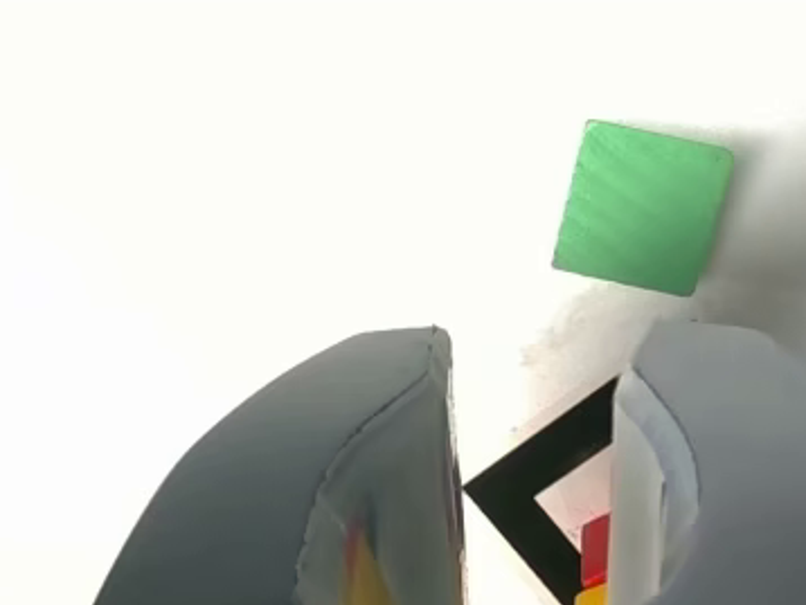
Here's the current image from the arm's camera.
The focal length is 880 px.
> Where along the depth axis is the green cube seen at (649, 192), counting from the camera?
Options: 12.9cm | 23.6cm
23.6cm
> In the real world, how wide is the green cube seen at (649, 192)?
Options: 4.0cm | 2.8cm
4.0cm
